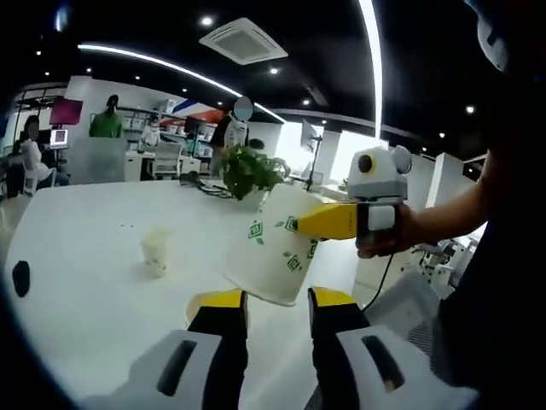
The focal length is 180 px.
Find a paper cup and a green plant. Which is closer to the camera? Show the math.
Paper cup: at (268, 262), depth ≈ 12.1 cm
Green plant: at (249, 171), depth ≈ 76.8 cm
Depths: 12.1 < 76.8
Answer: paper cup
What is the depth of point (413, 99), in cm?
238.1
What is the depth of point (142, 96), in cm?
329.4
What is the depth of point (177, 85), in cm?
390.8
